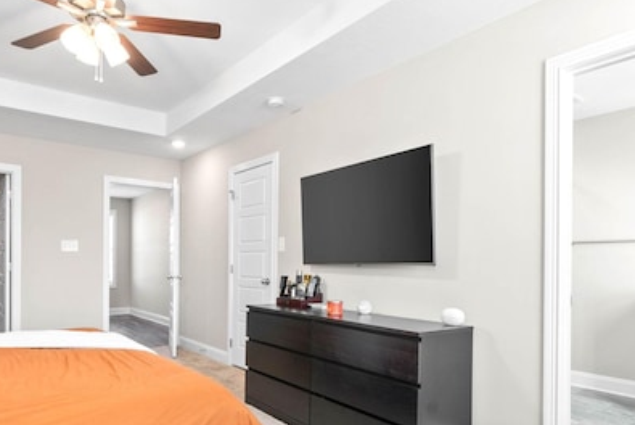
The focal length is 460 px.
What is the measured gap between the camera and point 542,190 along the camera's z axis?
97.7 inches

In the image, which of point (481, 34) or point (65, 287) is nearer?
point (481, 34)

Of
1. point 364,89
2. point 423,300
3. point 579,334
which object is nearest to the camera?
point 423,300

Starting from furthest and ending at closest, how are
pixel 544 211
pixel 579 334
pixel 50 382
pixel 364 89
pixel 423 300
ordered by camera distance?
pixel 579 334 > pixel 364 89 > pixel 423 300 > pixel 544 211 > pixel 50 382

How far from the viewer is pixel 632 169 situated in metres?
4.22

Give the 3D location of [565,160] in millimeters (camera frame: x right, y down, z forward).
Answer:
(1197, -242, 2435)

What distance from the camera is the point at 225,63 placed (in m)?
3.67

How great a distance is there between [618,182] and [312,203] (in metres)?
2.67

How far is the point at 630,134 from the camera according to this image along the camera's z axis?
4.27m

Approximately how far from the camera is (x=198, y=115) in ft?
13.7

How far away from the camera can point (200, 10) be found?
296 centimetres

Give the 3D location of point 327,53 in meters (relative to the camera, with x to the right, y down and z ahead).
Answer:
(0.04, -0.99, 3.07)

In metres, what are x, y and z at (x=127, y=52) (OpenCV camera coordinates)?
(-1.05, -0.87, 2.56)

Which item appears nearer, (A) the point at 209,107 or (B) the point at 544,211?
(B) the point at 544,211

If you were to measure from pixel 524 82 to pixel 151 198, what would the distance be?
6.46 metres

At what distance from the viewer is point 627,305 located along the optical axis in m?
4.11

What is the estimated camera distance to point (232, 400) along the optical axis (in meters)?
1.75

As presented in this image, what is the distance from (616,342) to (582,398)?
0.59 meters

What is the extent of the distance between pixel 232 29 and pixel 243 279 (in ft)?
7.73

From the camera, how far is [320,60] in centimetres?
316

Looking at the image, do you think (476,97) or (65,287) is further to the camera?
(65,287)

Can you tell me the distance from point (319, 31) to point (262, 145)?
5.47ft

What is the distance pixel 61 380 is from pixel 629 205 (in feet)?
14.6
